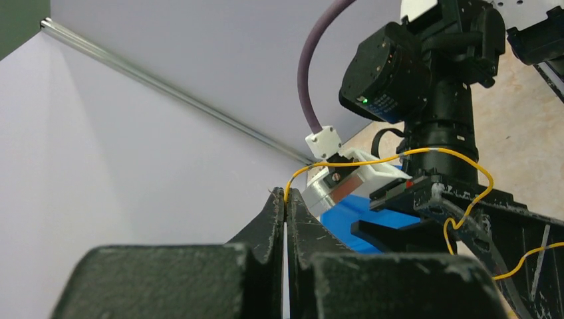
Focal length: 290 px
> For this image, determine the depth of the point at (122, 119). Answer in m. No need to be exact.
Somewhere near 0.82 m.
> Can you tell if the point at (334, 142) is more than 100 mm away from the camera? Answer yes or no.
yes
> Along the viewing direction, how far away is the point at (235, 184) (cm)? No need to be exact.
I'd say 93 cm.
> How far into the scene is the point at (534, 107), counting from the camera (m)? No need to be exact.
Looks like 0.49 m.
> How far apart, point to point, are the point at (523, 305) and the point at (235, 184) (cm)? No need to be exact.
Approximately 82 cm.
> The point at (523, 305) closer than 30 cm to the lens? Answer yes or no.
yes
